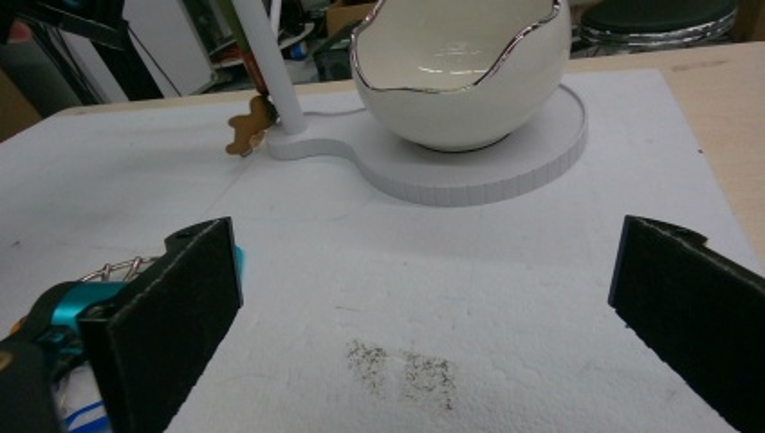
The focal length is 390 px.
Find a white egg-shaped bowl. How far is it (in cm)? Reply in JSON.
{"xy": [457, 60], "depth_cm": 28.7}
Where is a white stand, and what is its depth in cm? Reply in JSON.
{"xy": [432, 177], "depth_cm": 24.6}
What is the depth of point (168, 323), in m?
0.07
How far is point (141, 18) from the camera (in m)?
1.85
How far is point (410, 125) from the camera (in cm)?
23.2
